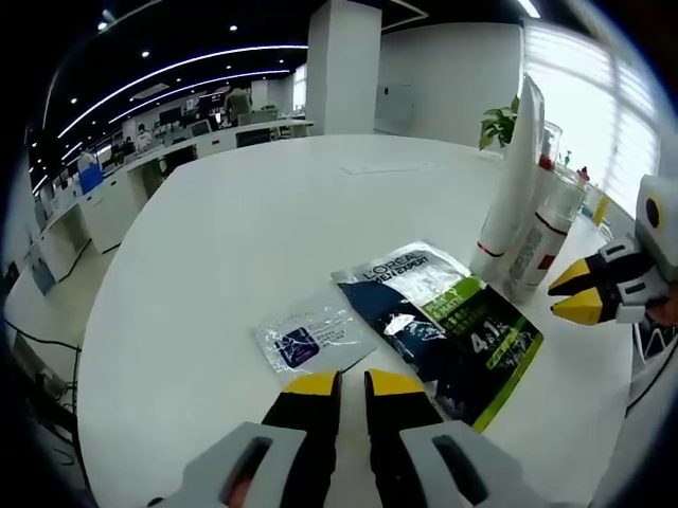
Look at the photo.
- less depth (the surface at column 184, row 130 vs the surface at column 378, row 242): the surface at column 378, row 242
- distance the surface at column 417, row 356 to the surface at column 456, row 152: 38.1 inches
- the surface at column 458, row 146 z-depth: 40.6 inches
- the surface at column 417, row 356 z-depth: 5.0 inches
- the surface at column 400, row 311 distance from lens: 6.0 inches
